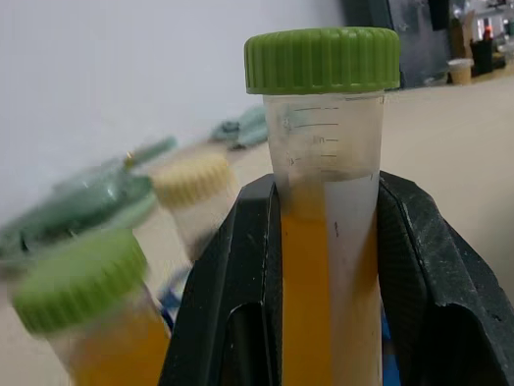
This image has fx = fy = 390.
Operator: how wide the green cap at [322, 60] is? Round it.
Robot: 1cm.
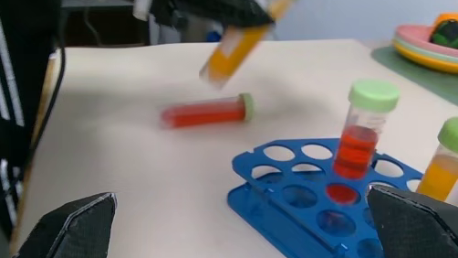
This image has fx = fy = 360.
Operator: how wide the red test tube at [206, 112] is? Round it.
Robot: 3cm.
